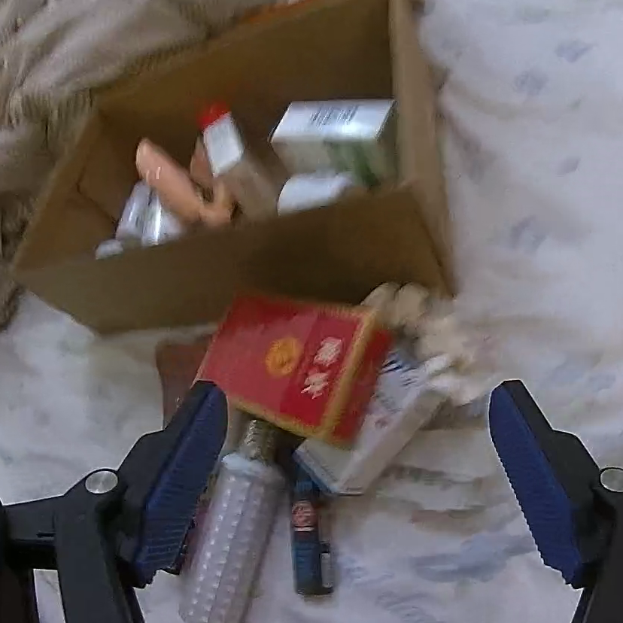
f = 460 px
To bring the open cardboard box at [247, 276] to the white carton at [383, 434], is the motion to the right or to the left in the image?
right
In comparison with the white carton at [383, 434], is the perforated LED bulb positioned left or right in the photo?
left
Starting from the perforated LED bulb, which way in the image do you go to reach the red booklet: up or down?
up
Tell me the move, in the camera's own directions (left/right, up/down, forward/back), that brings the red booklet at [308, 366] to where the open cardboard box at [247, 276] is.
1.4 in to the left, 1.4 in up and 1.8 in forward
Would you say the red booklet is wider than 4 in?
no
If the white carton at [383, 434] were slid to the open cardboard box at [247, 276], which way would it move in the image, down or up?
up
